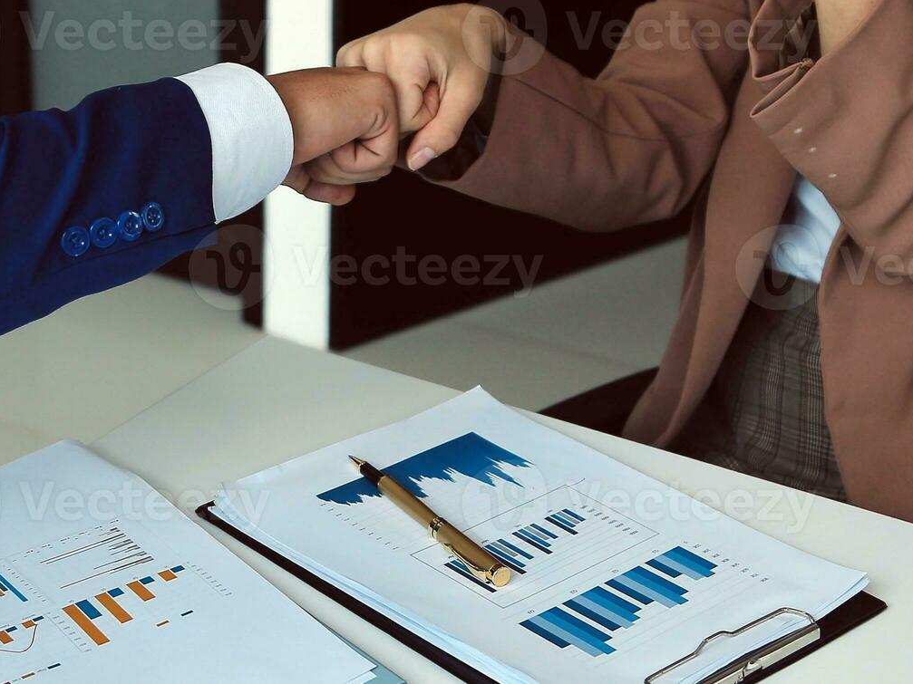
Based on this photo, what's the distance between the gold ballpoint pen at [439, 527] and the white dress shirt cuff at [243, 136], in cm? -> 26cm
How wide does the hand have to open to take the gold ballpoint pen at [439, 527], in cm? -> 1cm
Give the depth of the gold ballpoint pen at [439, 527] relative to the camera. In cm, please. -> 125cm
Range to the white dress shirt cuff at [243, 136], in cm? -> 129cm
